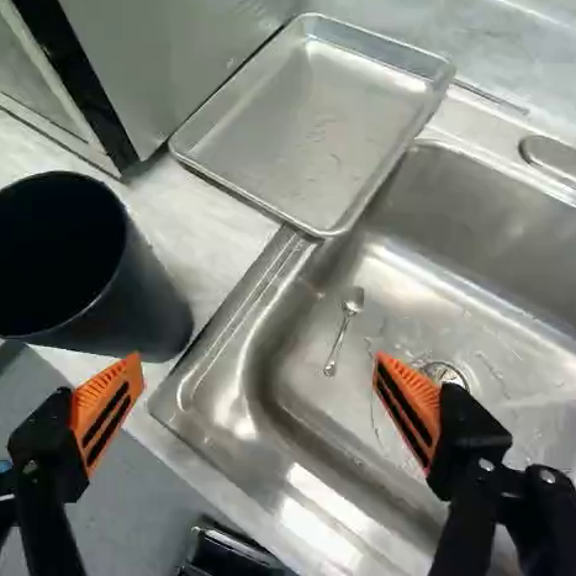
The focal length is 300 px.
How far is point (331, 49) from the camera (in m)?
0.431
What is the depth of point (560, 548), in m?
0.077
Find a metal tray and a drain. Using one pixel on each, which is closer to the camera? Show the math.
Metal tray: pixel (311, 125), depth ≈ 38.3 cm
Drain: pixel (443, 373), depth ≈ 48.4 cm
Depths: 38.3 < 48.4
Answer: metal tray
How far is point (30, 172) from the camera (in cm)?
37.8
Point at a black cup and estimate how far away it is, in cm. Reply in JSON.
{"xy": [53, 267], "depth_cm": 21.0}
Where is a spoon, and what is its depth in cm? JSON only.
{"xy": [352, 305], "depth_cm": 51.1}
